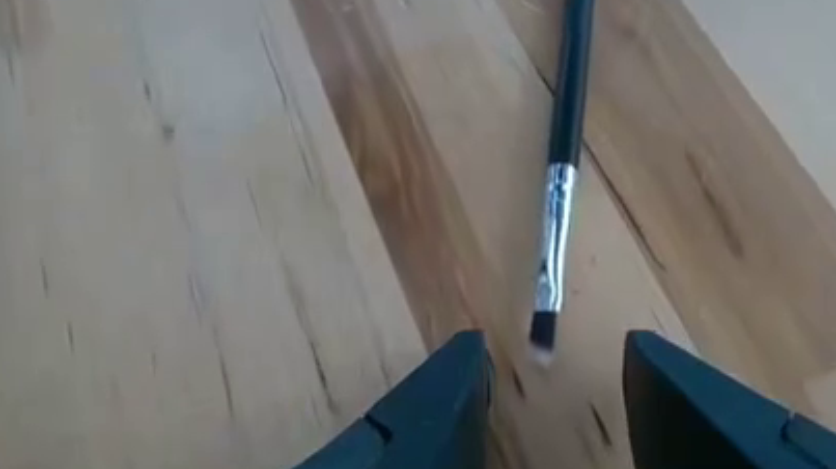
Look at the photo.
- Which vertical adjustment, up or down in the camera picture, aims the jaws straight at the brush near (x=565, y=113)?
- Up
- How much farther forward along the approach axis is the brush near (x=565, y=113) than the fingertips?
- About 41 mm
